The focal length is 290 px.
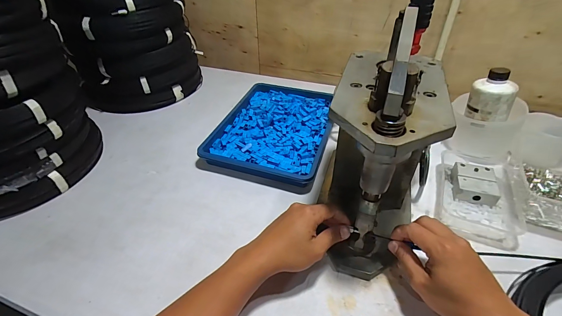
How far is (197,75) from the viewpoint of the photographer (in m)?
0.817

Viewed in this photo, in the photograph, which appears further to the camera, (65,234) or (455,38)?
(455,38)

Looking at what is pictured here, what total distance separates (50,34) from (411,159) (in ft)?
1.937

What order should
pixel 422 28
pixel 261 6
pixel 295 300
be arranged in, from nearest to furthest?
pixel 295 300
pixel 422 28
pixel 261 6

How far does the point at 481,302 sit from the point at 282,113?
509 mm

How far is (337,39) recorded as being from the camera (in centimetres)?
85.6

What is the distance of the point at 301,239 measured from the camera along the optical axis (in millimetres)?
354

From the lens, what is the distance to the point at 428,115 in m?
0.314

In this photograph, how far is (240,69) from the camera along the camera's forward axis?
101.0 centimetres

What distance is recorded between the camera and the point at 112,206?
0.488 meters

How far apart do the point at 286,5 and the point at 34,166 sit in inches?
28.69

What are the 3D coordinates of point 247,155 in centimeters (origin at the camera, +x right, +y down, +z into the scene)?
(-6.8, -0.5, 58.2)

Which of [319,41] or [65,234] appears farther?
[319,41]

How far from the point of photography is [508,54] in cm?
73.6

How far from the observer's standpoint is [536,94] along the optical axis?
0.771 m

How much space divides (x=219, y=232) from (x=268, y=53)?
0.688 metres

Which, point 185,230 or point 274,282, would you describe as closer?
point 274,282

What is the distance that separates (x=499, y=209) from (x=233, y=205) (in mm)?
456

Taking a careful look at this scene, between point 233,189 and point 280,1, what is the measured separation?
0.606 metres

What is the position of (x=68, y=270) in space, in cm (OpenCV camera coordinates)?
(-30.1, 15.9, 40.4)

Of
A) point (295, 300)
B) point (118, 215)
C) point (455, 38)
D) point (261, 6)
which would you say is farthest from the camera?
point (261, 6)

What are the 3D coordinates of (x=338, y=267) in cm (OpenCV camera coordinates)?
(8.3, 15.7, 41.0)

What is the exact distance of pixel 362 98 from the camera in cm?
34.9
